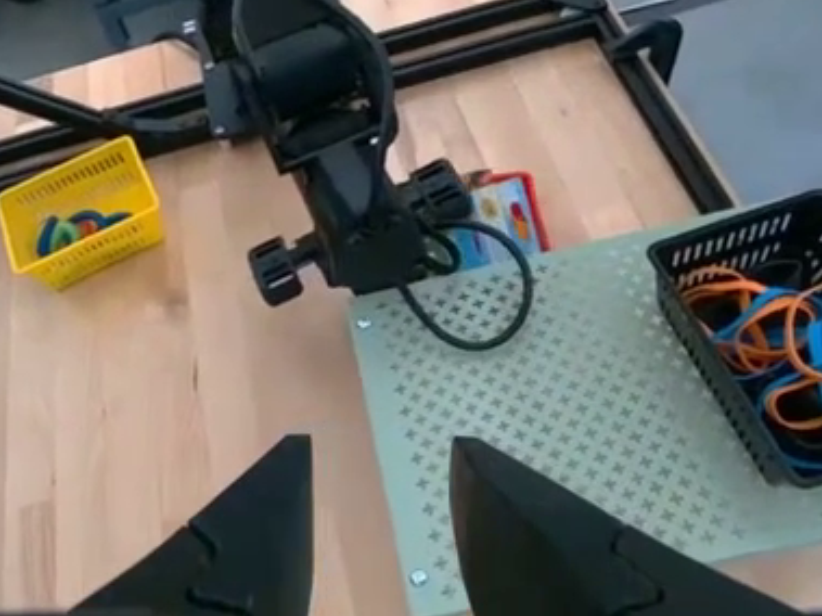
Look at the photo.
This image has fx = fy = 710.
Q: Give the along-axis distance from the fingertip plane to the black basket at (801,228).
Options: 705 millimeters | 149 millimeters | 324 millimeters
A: 324 millimeters
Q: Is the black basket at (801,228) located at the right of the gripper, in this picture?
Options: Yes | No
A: Yes
